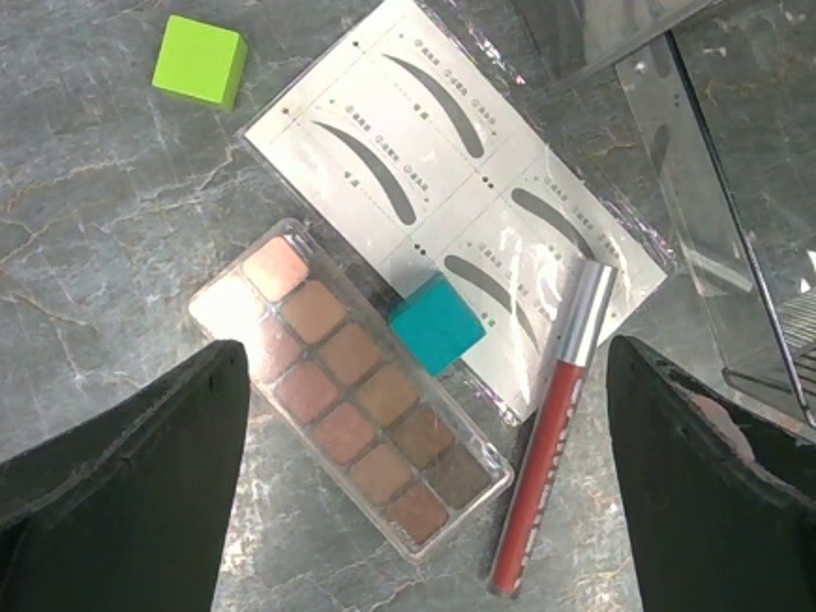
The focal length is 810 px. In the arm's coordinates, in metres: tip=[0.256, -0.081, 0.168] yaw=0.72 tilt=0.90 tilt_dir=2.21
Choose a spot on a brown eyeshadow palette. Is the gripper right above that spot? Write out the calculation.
Brown eyeshadow palette: pixel (379, 423)
Where the gripper would land: (387, 313)
Gap right in the image ≈ -0.002 m
Gap up in the image ≈ -0.042 m
Image right, in the arm's axes = (cos(yaw), sin(yaw)) = (cos(0.72), sin(0.72)) = (0.752, 0.659)
Image up, in the arm's axes = (-sin(yaw), cos(yaw)) = (-0.659, 0.752)
Move = gap right × image right + gap up × image up = -0.002 × (0.752, 0.659) + (-0.042) × (-0.659, 0.752) = (0.026, -0.033) m
Goal = tip + move = (0.256, -0.081) + (0.026, -0.033) = (0.282, -0.114) m
Distance to move = √(0.026² + (-0.033)²) = 0.042 m
Lined up (within 0.02 m)? 0.042 ≥ 0.02, so no
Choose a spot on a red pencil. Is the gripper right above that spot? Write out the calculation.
Red pencil: pixel (578, 323)
Where the gripper would land: (387, 313)
Gap right in the image ≈ 0.073 m
Gap up in the image ≈ -0.007 m
Image right, in the arm's axes = (cos(yaw), sin(yaw)) = (cos(0.72), sin(0.72)) = (0.752, 0.659)
Image up, in the arm's axes = (-sin(yaw), cos(yaw)) = (-0.659, 0.752)
Move = gap right × image right + gap up × image up = 0.073 × (0.752, 0.659) + (-0.007) × (-0.659, 0.752) = (0.060, 0.043) m
Goal = tip + move = (0.256, -0.081) + (0.060, 0.043) = (0.316, -0.038) m
Distance to move = √(0.060² + 0.043²) = 0.074 m
Lined up (within 0.02 m)? 0.074 ≥ 0.02, so no
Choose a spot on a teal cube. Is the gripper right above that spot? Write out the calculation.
Teal cube: pixel (436, 323)
Where the gripper would land: (387, 313)
Gap right in the image ≈ 0.017 m
Gap up in the image ≈ -0.004 m
Image right, in the arm's axes = (cos(yaw), sin(yaw)) = (cos(0.72), sin(0.72)) = (0.752, 0.659)
Image up, in the arm's axes = (-sin(yaw), cos(yaw)) = (-0.659, 0.752)
Move = gap right × image right + gap up × image up = 0.017 × (0.752, 0.659) + (-0.004) × (-0.659, 0.752) = (0.015, 0.008) m
Goal = tip + move = (0.256, -0.081) + (0.015, 0.008) = (0.271, -0.073) m
Distance to move = √(0.015² + 0.008²) = 0.017 m
Lined up (within 0.02 m)? 0.017 < 0.02, so yes
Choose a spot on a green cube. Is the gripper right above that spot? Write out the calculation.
Green cube: pixel (203, 47)
Where the gripper would land: (387, 313)
Gap right in the image ≈ -0.062 m
Gap up in the image ≈ 0.090 m
Image right, in the arm's axes = (cos(yaw), sin(yaw)) = (cos(0.72), sin(0.72)) = (0.752, 0.659)
Image up, in the arm's axes = (-sin(yaw), cos(yaw)) = (-0.659, 0.752)
Move = gap right × image right + gap up × image up = -0.062 × (0.752, 0.659) + 0.090 × (-0.659, 0.752) = (-0.106, 0.027) m
Goal = tip + move = (0.256, -0.081) + (-0.106, 0.027) = (0.150, -0.054) m
Distance to move = √((-0.106)² + 0.027²) = 0.109 m
Lined up (within 0.02 m)? 0.109 ≥ 0.02, so no
